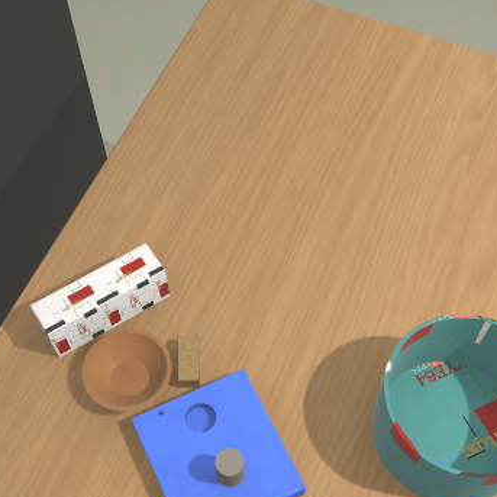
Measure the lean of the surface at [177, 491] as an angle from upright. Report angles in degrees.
90 degrees
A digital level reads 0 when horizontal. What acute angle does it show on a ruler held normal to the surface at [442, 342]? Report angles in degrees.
1 degree
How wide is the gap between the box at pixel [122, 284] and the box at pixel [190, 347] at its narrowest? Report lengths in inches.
2.3 inches
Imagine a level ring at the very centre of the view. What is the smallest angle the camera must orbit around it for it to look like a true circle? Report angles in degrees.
33 degrees
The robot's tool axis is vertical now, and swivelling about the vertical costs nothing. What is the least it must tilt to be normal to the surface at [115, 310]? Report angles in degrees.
90 degrees
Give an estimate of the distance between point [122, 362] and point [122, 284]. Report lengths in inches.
3.4 inches
